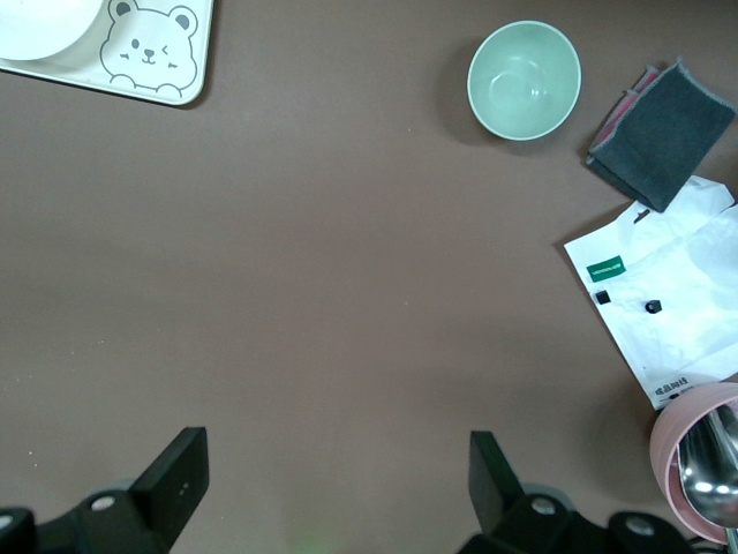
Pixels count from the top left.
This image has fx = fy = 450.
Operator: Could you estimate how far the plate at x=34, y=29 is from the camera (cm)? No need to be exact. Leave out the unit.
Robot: 52
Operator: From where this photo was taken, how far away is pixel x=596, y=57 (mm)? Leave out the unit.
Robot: 514
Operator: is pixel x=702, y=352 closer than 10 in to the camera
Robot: no
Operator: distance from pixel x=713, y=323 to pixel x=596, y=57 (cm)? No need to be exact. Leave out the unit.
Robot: 36
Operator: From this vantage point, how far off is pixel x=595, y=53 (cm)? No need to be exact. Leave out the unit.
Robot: 51
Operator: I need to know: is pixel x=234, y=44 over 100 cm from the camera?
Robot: no
